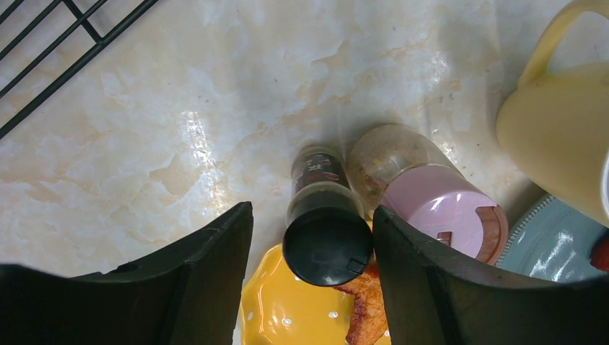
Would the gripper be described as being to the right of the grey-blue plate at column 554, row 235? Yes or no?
no
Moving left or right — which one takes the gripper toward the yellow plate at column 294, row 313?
left
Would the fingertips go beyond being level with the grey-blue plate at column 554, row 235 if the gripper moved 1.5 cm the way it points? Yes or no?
no
